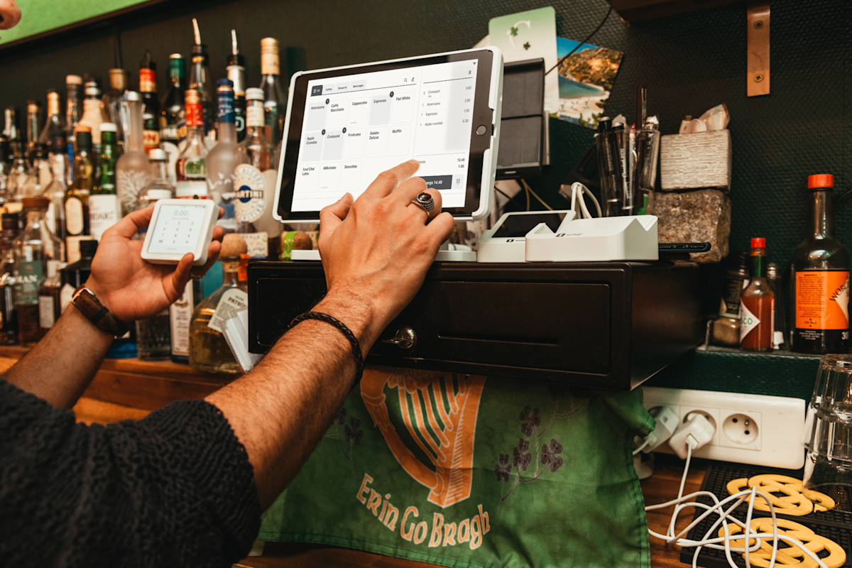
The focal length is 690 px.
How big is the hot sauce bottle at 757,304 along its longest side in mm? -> close to 144 mm
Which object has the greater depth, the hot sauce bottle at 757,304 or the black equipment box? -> The hot sauce bottle is deeper.
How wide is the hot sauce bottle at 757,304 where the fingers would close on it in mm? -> Roughly 45 mm.
